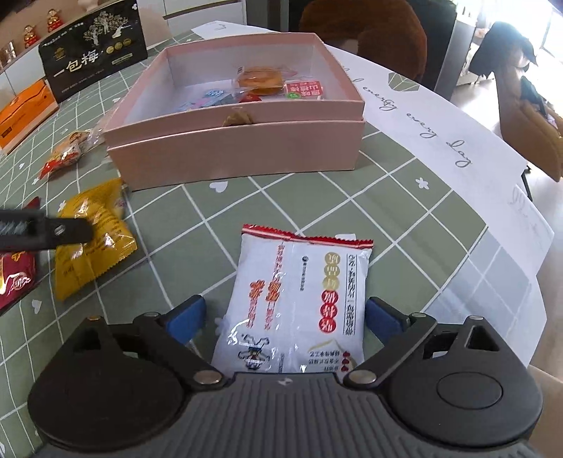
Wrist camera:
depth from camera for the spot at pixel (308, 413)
About 46 mm from the camera.

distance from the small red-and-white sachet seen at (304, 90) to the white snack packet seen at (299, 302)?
Somewhere around 225 mm.

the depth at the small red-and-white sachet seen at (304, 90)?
Its depth is about 251 mm.

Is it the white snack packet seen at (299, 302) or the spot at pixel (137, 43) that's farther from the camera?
The farther one is the spot at pixel (137, 43).

